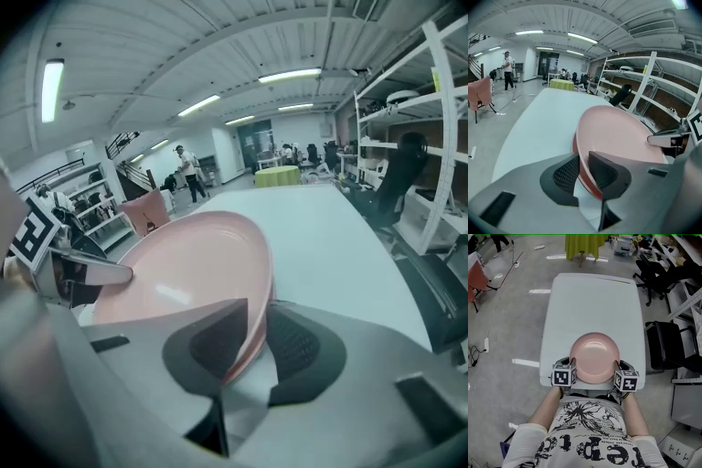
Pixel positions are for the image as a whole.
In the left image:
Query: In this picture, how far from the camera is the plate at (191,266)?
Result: 0.17 meters
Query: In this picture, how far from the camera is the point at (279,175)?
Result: 1.52 meters
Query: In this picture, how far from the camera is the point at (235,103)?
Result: 3.69 meters
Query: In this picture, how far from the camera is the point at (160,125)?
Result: 3.66 meters
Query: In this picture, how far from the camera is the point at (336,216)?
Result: 0.30 meters
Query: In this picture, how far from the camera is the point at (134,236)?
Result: 3.01 meters
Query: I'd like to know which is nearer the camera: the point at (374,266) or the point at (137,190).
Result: the point at (374,266)
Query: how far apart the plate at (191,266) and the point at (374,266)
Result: 0.28 meters
